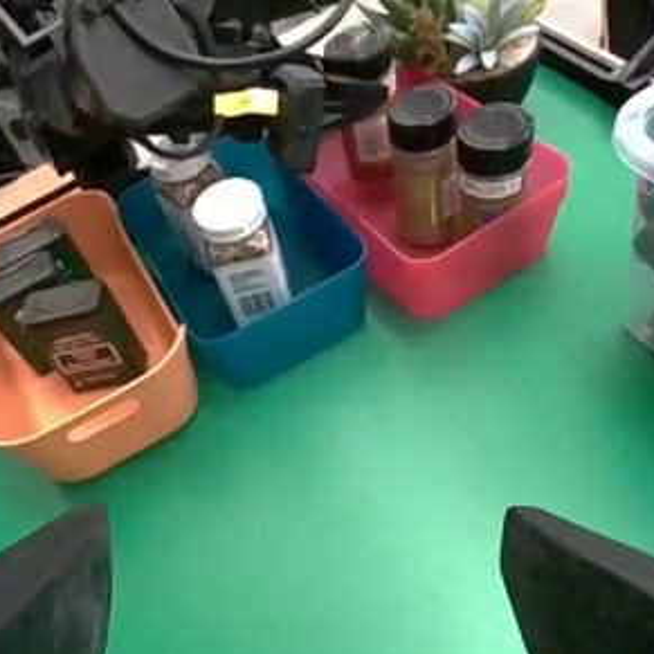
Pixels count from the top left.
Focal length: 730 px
**Question:** Estimate the round dark-capped spice jar @ (495, 131)'s real width, not how big it looks in the image.
**Answer:** Roughly 41 millimeters.

**Question:** is the dark lid @ (421, 115) thinner than 29 millimeters across
Yes or no?
**Answer:** No.

**Question:** Tell me the actual length of the round dark-capped spice jar @ (495, 131).
**Answer:** Roughly 68 millimeters.

**Question:** Tell me the distance from the camera to the round dark-capped spice jar @ (495, 131).
**Answer:** Roughly 432 millimeters.

**Question:** Say how far the dark lid @ (421, 115) is from the round dark-capped spice jar @ (495, 131).
**Answer:** Roughly 49 millimeters.

